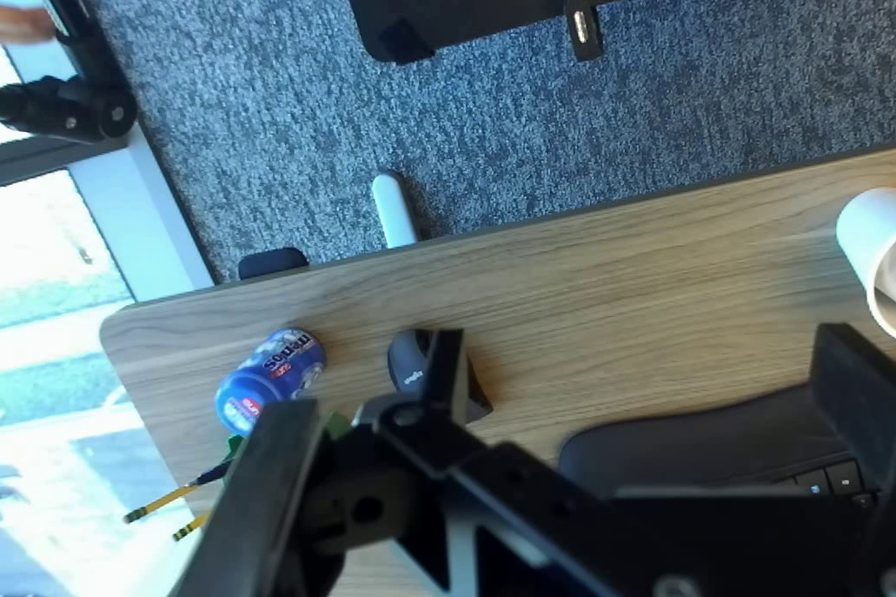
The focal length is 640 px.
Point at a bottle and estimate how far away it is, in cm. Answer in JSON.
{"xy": [278, 372], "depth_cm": 52.5}
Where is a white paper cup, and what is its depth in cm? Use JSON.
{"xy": [885, 213], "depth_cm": 41.8}
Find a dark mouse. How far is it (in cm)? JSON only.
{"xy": [409, 346], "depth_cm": 55.5}
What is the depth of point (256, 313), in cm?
58.6
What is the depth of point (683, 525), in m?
0.090
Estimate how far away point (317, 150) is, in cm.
129.4
